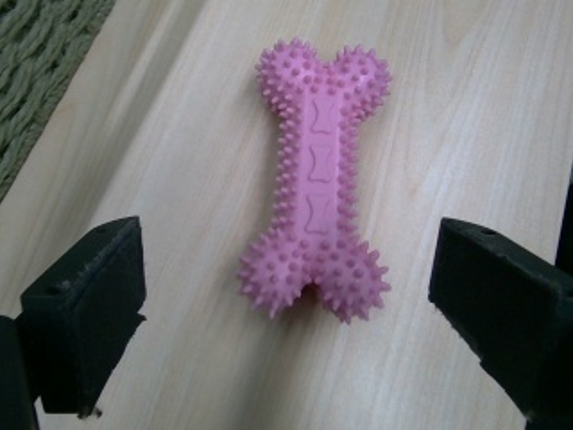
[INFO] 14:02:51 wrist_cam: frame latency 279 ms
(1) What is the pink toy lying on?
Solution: a pale wood-grain surface
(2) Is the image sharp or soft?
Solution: slightly soft and grainy
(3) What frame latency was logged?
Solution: 279 ms
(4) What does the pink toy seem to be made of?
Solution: It seems to be made of rubber or soft plastic.
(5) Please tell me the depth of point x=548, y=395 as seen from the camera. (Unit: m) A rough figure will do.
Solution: 0.07 meters
